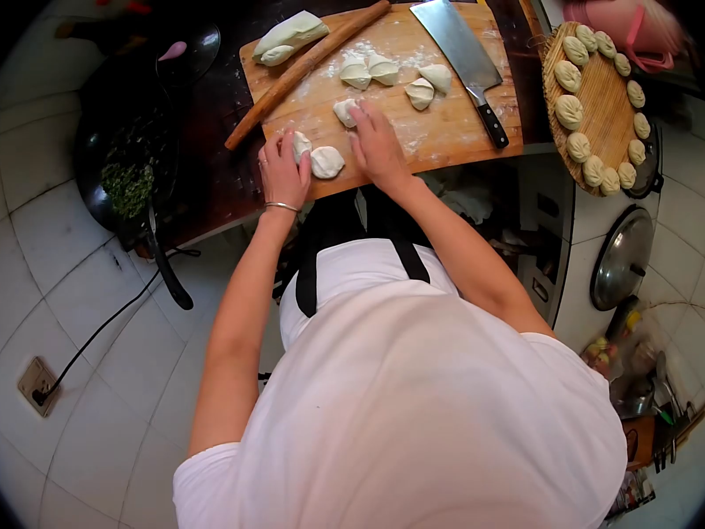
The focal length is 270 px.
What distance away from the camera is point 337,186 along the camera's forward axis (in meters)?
0.488

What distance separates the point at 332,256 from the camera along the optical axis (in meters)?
0.409

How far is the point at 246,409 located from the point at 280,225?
0.892 feet

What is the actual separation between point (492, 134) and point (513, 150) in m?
0.074

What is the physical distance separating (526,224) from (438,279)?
80.4 centimetres

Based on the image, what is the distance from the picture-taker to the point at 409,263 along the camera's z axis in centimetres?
36.9

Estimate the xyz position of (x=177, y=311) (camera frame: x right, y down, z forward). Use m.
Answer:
(-0.547, 0.138, 0.708)

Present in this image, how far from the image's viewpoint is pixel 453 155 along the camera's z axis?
46.1 cm

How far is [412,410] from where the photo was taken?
0.511ft

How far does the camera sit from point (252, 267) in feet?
1.183

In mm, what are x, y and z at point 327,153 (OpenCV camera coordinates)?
(-44, -196, 449)

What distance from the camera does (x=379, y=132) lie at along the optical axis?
357 millimetres

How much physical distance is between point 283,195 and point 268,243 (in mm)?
81

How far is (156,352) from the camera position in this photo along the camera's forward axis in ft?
2.147

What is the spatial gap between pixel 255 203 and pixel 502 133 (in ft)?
1.670

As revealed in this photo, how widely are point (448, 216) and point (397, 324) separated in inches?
8.08

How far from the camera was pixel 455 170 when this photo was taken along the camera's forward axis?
117.7 centimetres

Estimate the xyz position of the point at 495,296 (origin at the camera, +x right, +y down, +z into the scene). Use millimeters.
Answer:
(186, 40, 316)
